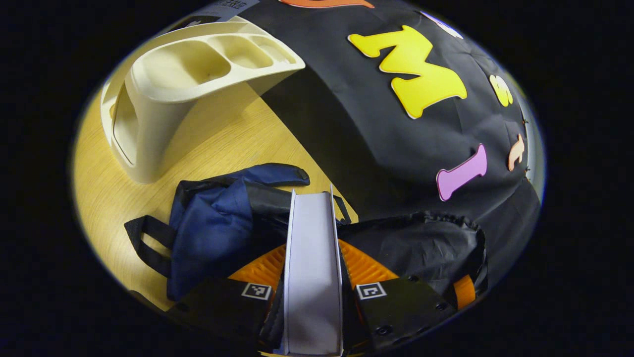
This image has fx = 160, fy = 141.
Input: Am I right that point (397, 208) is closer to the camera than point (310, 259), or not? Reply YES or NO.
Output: NO
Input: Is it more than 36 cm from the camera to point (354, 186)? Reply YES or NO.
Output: YES
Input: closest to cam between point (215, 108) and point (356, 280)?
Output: point (356, 280)
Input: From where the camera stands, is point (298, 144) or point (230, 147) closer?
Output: point (230, 147)
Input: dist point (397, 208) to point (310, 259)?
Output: 56.7 cm
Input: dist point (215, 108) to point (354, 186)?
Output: 51.0 cm
